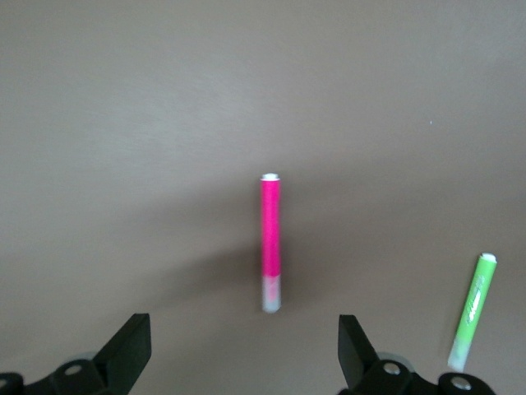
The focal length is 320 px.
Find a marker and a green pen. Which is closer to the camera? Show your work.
Marker: pixel (271, 243), depth: about 29.8 cm
Green pen: pixel (473, 311), depth: about 34.1 cm
Compare the depths: 29.8 < 34.1
Answer: marker
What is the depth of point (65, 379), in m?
0.10
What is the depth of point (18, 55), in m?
0.26
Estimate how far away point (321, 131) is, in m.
0.30
